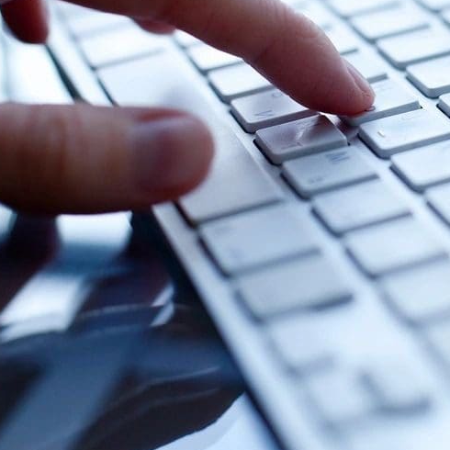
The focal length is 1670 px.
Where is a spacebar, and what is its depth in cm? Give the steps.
Position in the image: (227, 155)
Edge pixels: (130, 61), (253, 207)
Size in pixels = sqrt((253 - 130)^2 + (207 - 61)^2) = 191 px
True size ≈ 4.3 cm
Depth = focal length * true size / size in pixels = 1670 * 4.3 / 191 = 37.6 cm
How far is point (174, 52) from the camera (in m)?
0.448
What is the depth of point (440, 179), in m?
0.358
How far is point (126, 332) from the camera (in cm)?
35.5
